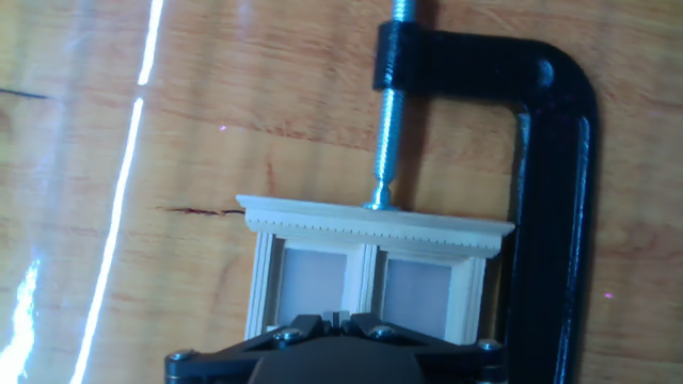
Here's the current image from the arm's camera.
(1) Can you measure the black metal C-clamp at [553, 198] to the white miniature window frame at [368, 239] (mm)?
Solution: 111
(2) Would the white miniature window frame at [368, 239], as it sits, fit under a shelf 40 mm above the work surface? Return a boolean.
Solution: True
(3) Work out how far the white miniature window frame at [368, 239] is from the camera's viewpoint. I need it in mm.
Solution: 285
